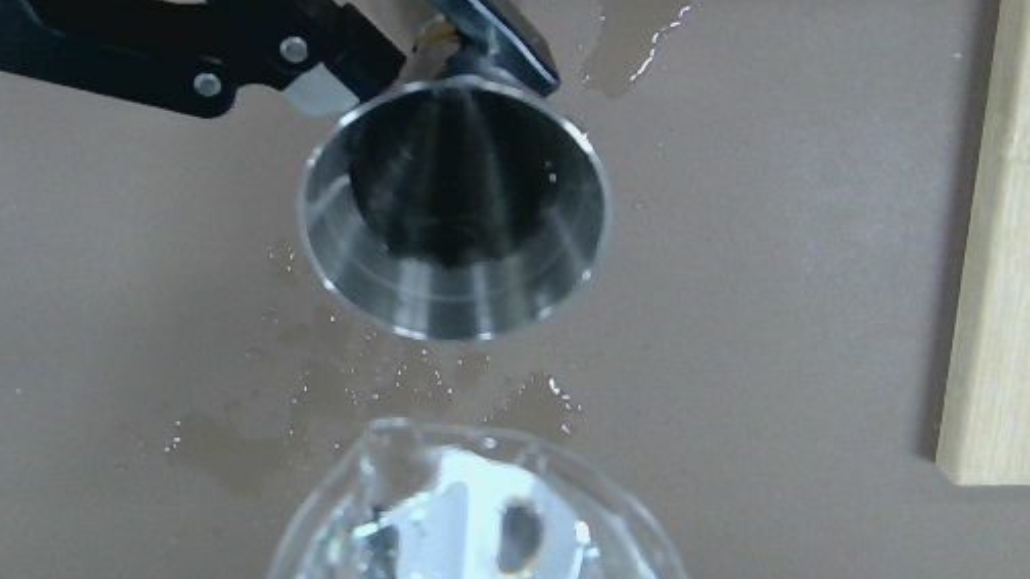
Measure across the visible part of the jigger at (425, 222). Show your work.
True size ~ 4.8 cm
Edges: (316, 269), (594, 150)
Size in pixels = sqrt((594 - 316)**2 + (269 - 150)**2) = 302 px
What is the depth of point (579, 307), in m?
0.388
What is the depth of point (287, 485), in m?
0.417
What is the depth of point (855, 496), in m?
0.406
